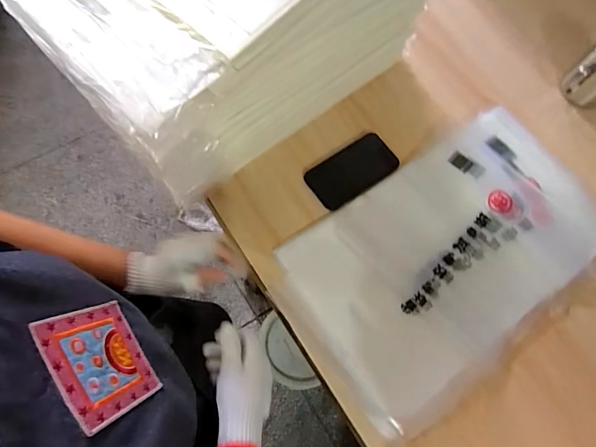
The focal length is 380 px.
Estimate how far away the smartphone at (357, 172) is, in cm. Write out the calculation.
Opposite edges: (313, 194), (387, 146)
Real size parallel to the image plane ≈ 14.4 cm
Size in the image = √((387 − 313)² + (194 − 146)²) = 88 px
Depth = focal length × real size / size in the image = 380 × 14.4 / 88 = 62.2 cm
